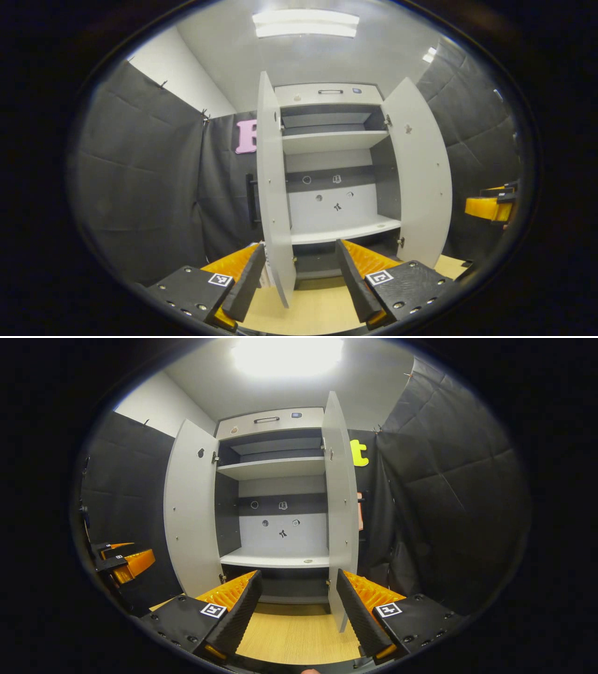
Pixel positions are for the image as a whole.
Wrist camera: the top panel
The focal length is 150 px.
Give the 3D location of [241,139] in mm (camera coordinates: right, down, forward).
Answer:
(-447, -280, 1139)

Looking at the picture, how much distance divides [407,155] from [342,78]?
92.07 inches

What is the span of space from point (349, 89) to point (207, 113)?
1.40m

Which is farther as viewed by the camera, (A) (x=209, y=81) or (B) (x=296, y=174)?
(A) (x=209, y=81)

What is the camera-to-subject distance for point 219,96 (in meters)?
2.10

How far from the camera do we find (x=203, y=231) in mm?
997

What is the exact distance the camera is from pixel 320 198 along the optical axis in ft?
2.79

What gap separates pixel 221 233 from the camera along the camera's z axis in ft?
3.38

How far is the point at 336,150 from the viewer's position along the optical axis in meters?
0.86

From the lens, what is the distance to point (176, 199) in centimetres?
79.5

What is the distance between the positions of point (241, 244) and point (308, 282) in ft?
2.57

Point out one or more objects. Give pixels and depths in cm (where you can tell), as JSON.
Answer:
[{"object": "light wooden floor", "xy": [318, 303]}, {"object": "black handle", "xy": [251, 198]}, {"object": "grey double-door shoe cabinet", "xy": [329, 96], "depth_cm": 61.1}]

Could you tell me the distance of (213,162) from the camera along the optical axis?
109.8 cm

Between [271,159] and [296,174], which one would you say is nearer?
[271,159]

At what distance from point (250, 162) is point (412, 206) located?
1.08m

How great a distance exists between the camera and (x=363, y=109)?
66.8 centimetres

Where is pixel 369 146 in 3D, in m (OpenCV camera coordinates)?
(0.441, -0.156, 0.816)

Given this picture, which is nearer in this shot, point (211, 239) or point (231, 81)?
point (211, 239)
